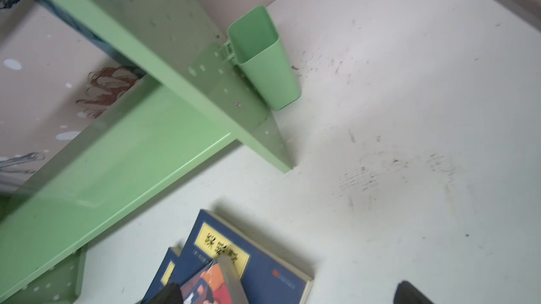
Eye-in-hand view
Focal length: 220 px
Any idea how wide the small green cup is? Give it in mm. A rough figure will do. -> 57 millimetres
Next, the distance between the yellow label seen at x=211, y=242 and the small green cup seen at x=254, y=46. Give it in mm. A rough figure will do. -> 277 millimetres
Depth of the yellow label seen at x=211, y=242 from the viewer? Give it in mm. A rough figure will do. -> 297 millimetres
